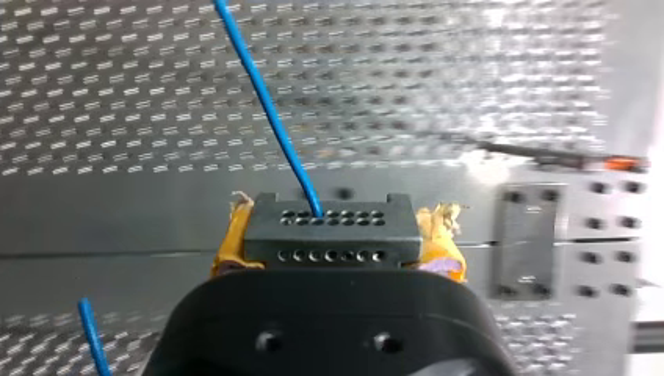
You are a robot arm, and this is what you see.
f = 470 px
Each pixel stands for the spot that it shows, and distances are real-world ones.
Input: How far from the spot at <191, 104> is the spot at <411, 74>?
Output: 17.6 centimetres.
Input: Tell me the distance from the viewpoint to the spot at <542, 122>.
Output: 38.4 centimetres.
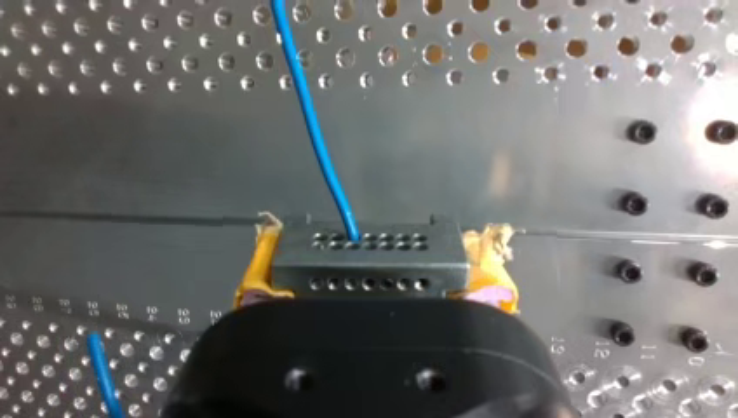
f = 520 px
Input: How far from the spot at <39, 150> is the perforated table near <542, 105>?
Output: 26.8 centimetres.
Input: Tell me the distance from the viewpoint to the perforated table near <542, 105>.
Output: 22.8 centimetres.
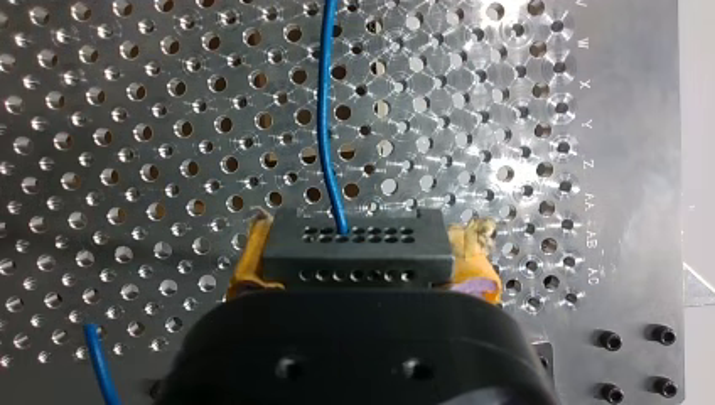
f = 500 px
Input: How far from the perforated table near <127, 127> is the black connector near <351, 242>?
Output: 18.7 centimetres.
Input: Tell me the distance from the viewpoint to the spot at <447, 63>.
Output: 25.5 centimetres.
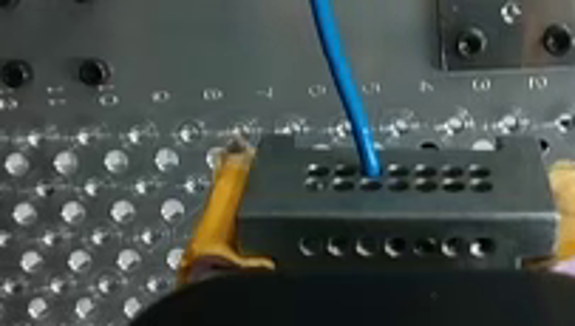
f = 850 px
Input: How far from the connector near <392, 202> is the spot at <423, 43>?
Output: 19.7 centimetres.
Input: Tell me the distance from the viewpoint to the connector near <392, 202>.
Output: 11.2 centimetres.
